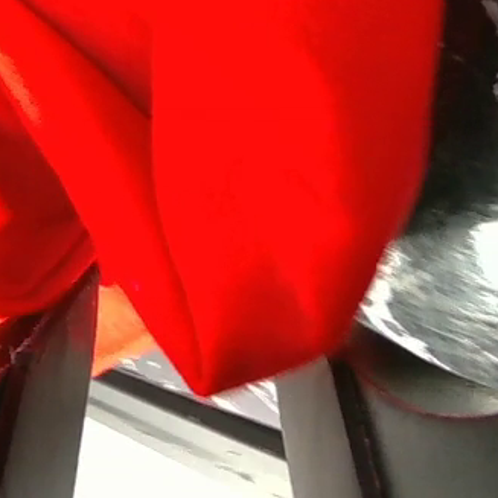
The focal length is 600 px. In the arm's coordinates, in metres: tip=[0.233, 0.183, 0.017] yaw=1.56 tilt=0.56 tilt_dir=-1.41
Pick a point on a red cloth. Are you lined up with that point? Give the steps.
Red cloth: at (183, 102)
Going straight down, the gripper lands at: (204, 242)
Offset right in the image ~ 0.009 m (as if seen from straight overhead; perspective puts the point's pixel left of the landing spot)
Offset up in the image ~ 0.077 m
Image right, in the arm's axes = (cos(yaw), sin(yaw)) = (cos(1.56), sin(1.56)) = (0.011, 1.000)
Image up, in the arm's axes = (-sin(yaw), cos(yaw)) = (-1.000, 0.011)
Move = offset right * image right + offset up * image up = 0.009 * (0.011, 1.000) + 0.077 * (-1.000, 0.011) = (-0.077, 0.010) m
New position = tip + move = (0.233, 0.183) + (-0.077, 0.010) = (0.156, 0.193) m
Length of the move = sqrt((-0.077)**2 + 0.010**2) = 0.078 m
Lined up (within 0.02 m)? 0.078 >= 0.02, so no
